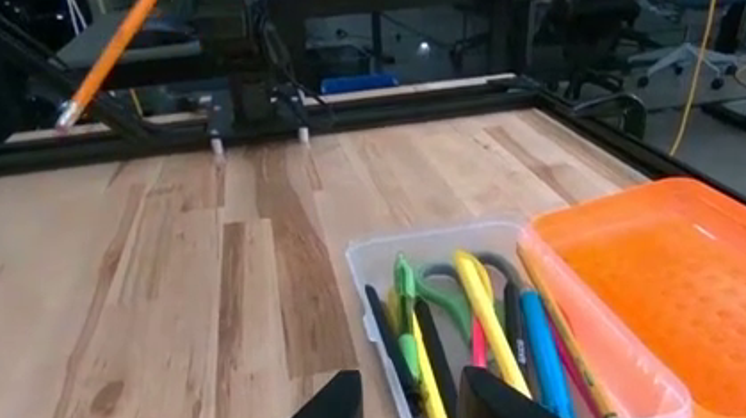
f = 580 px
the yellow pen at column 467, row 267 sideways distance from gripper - right: 65 mm
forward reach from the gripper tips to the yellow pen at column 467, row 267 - 265 mm
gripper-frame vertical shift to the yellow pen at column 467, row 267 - down: 61 mm
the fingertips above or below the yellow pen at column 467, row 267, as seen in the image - below
